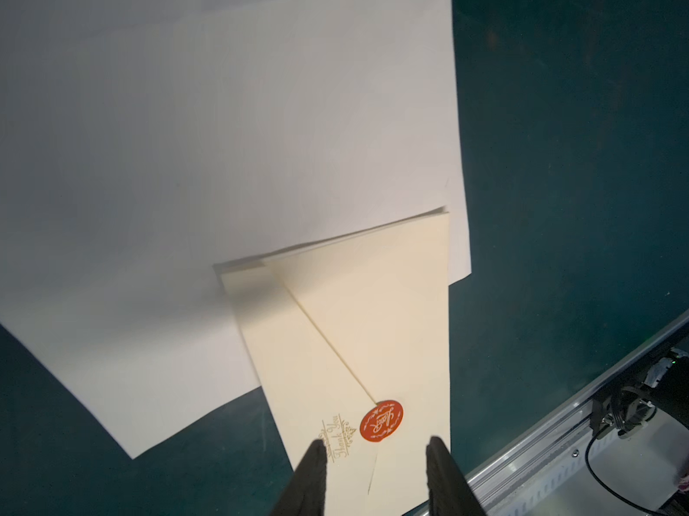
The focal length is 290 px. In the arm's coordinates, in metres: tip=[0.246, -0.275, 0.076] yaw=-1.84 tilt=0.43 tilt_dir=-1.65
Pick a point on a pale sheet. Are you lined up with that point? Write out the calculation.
Pale sheet: pixel (191, 154)
Spot straight below the gripper: (325, 337)
Error right in the picture ~ -0.042 m
Error up in the picture ~ 0.083 m
Picture right, in the arm's axes = (cos(yaw), sin(yaw)) = (cos(-1.84), sin(-1.84)) = (-0.266, -0.964)
Picture up, in the arm's axes = (-sin(yaw), cos(yaw)) = (0.964, -0.266)
Move = error right * picture right + error up * picture up = -0.042 * (-0.266, -0.964) + 0.083 * (0.964, -0.266) = (0.091, 0.018) m
New position = tip + move = (0.246, -0.275) + (0.091, 0.018) = (0.337, -0.257) m
Distance to move = sqrt(0.091**2 + 0.018**2) = 0.093 m
Lined up (within 0.02 m)? 0.093 >= 0.02, so no
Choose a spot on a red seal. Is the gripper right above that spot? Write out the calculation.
Red seal: pixel (381, 420)
Spot straight below the gripper: (325, 337)
Error right in the picture ~ 0.032 m
Error up in the picture ~ -0.068 m
Picture right, in the arm's axes = (cos(yaw), sin(yaw)) = (cos(-1.84), sin(-1.84)) = (-0.266, -0.964)
Picture up, in the arm's axes = (-sin(yaw), cos(yaw)) = (0.964, -0.266)
Move = error right * picture right + error up * picture up = 0.032 * (-0.266, -0.964) + (-0.068) * (0.964, -0.266) = (-0.074, -0.013) m
New position = tip + move = (0.246, -0.275) + (-0.074, -0.013) = (0.172, -0.288) m
Distance to move = sqrt((-0.074)**2 + (-0.013)**2) = 0.075 m
Lined up (within 0.02 m)? 0.075 >= 0.02, so no
